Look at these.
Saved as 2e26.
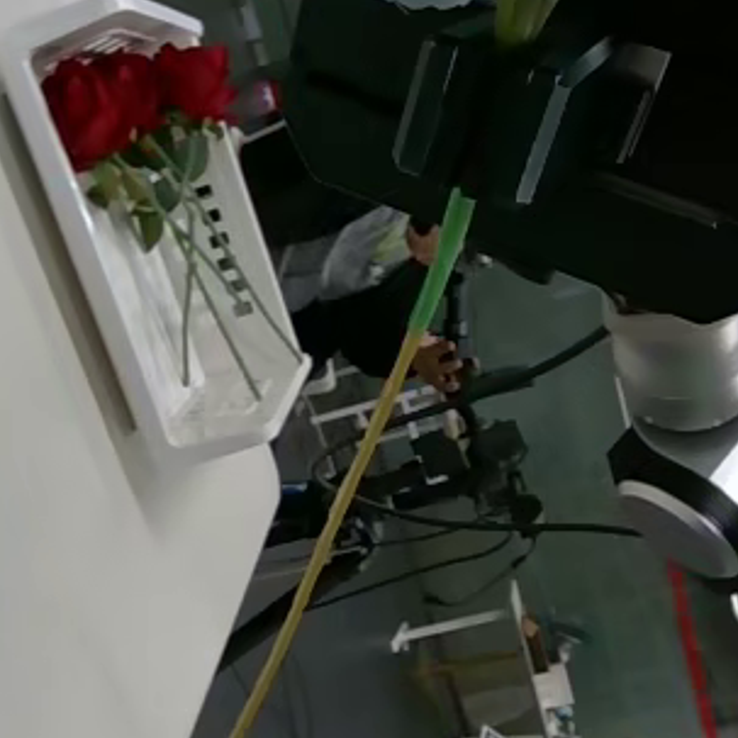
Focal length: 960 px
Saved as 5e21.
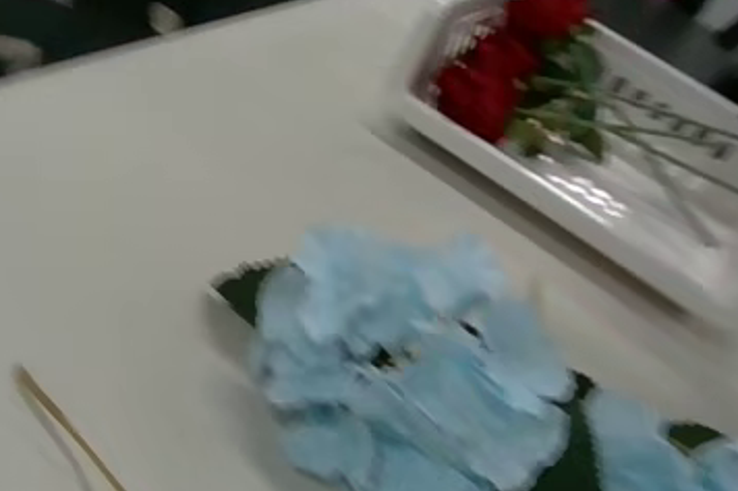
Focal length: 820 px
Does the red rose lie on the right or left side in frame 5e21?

Right

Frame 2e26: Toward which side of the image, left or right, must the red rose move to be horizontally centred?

Right

